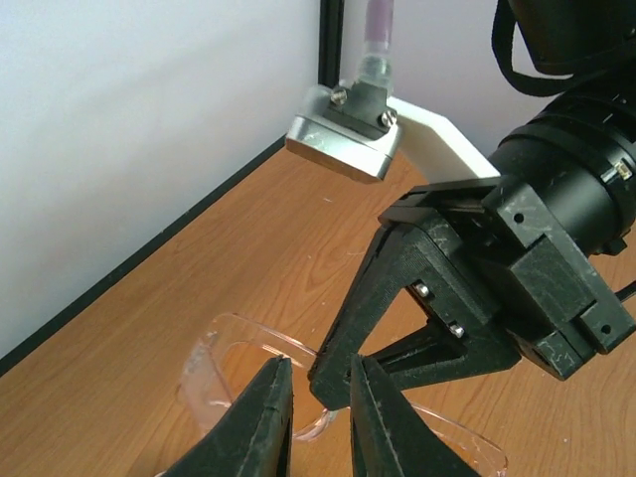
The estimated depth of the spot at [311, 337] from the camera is 40.8 cm.
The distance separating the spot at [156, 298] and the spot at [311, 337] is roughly 18.1 cm.
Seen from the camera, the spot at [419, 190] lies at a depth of 18.1 cm.
